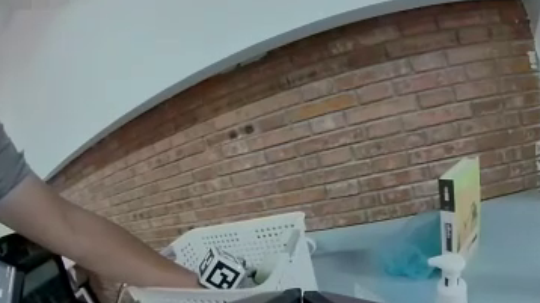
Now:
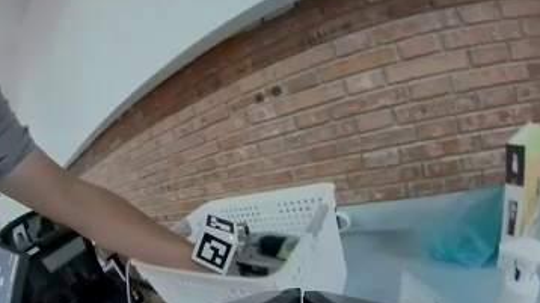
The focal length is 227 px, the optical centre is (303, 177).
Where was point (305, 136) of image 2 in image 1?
[274, 169]
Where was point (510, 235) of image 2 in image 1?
[449, 251]
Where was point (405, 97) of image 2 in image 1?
[362, 136]
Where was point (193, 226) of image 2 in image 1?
[177, 252]
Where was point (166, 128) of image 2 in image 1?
[142, 158]
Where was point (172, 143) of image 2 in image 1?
[147, 173]
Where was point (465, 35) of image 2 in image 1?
[415, 82]
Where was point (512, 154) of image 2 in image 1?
[443, 187]
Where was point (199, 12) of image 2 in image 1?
[181, 55]
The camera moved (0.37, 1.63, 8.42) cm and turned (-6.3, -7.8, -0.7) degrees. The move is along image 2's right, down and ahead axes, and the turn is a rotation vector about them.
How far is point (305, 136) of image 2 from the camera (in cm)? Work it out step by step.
In image 1: (274, 169)
Lens distortion: small
Without the rotation = (274, 169) rotated by (6.3, 7.8, 0.7) degrees = (305, 144)
Shift in y = 144 - 136 = 8 px, too small to triangulate
Estimated depth ~ 75.4 cm
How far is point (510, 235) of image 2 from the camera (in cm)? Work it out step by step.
In image 1: (449, 251)
Lens distortion: too large to triangulate
Estimated depth ~ 30.7 cm
